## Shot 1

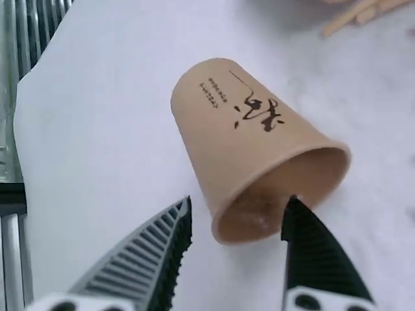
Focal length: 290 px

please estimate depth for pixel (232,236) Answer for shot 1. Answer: roughly 5.5 inches
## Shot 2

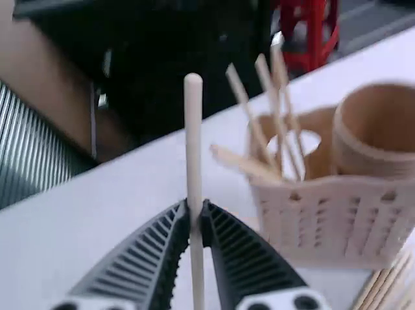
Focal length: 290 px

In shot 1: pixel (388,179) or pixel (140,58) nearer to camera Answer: pixel (388,179)
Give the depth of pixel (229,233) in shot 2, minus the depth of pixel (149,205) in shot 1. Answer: -6.5 inches
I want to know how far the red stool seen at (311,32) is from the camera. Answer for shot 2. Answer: roughly 49.9 inches
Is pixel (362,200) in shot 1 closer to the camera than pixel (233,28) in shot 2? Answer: yep
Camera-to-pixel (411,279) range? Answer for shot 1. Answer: roughly 5.5 inches
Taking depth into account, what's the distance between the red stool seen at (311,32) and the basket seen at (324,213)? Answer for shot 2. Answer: roughly 48.5 inches
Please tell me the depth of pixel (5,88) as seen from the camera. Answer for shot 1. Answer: roughly 23.4 inches
